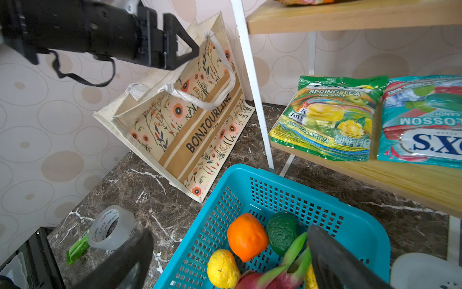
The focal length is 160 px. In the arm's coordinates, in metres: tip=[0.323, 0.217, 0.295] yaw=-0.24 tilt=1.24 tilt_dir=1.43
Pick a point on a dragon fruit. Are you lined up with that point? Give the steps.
Dragon fruit: pixel (286, 276)
Where the gripper would land if lowered vertically: (267, 276)
Error right in the picture ≈ 0.027 m
Error up in the picture ≈ -0.001 m
Picture right, in the arm's axes = (cos(yaw), sin(yaw)) = (cos(-0.24), sin(-0.24)) = (0.971, -0.238)
Picture up, in the arm's axes = (-sin(yaw), cos(yaw)) = (0.238, 0.971)
Move = error right × picture right + error up × picture up = 0.027 × (0.971, -0.238) + (-0.001) × (0.238, 0.971) = (0.026, -0.007) m
Target = tip + move = (0.323, 0.217) + (0.026, -0.007) = (0.349, 0.210) m
Length of the move = √(0.026² + (-0.007)²) = 0.027 m
Lined up (within 0.02 m)? 0.027 ≥ 0.02, so no
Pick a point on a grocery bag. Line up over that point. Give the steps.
Grocery bag: pixel (178, 116)
Where the gripper would land if lowered vertically: (267, 276)
Error right in the picture ≈ -0.144 m
Error up in the picture ≈ 0.264 m
Picture right, in the arm's axes = (cos(yaw), sin(yaw)) = (cos(-0.24), sin(-0.24)) = (0.971, -0.238)
Picture up, in the arm's axes = (-sin(yaw), cos(yaw)) = (0.238, 0.971)
Move = error right × picture right + error up × picture up = -0.144 × (0.971, -0.238) + 0.264 × (0.238, 0.971) = (-0.077, 0.291) m
Target = tip + move = (0.323, 0.217) + (-0.077, 0.291) = (0.246, 0.508) m
Length of the move = √((-0.077)² + 0.291²) = 0.301 m
Lined up before the move (within 0.02 m)? 0.301 ≥ 0.02, so no
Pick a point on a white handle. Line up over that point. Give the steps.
White handle: pixel (228, 89)
Where the gripper would land if lowered vertically: (267, 276)
Error right in the picture ≈ -0.033 m
Error up in the picture ≈ 0.361 m
Picture right, in the arm's axes = (cos(yaw), sin(yaw)) = (cos(-0.24), sin(-0.24)) = (0.971, -0.238)
Picture up, in the arm's axes = (-sin(yaw), cos(yaw)) = (0.238, 0.971)
Move = error right × picture right + error up × picture up = -0.033 × (0.971, -0.238) + 0.361 × (0.238, 0.971) = (0.054, 0.358) m
Target = tip + move = (0.323, 0.217) + (0.054, 0.358) = (0.377, 0.575) m
Length of the move = √(0.054² + 0.358²) = 0.362 m
Lined up before the move (within 0.02 m)? 0.362 ≥ 0.02, so no
